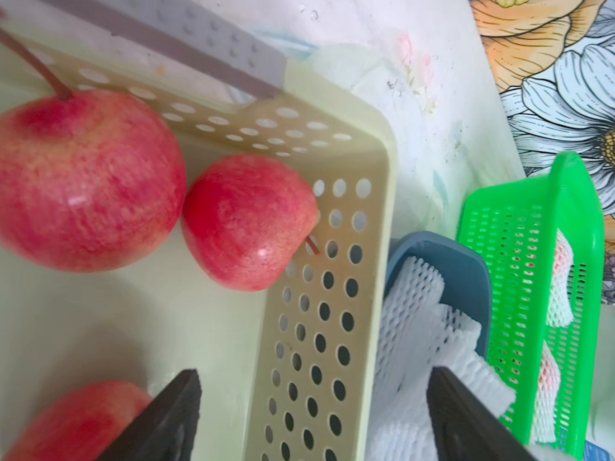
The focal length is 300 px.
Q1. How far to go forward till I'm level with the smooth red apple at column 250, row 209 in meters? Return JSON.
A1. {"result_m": 0.048}

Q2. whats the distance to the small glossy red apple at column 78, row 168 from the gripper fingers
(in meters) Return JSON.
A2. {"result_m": 0.096}

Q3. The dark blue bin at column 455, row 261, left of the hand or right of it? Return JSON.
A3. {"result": "right"}

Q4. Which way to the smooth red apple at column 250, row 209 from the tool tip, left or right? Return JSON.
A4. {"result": "left"}

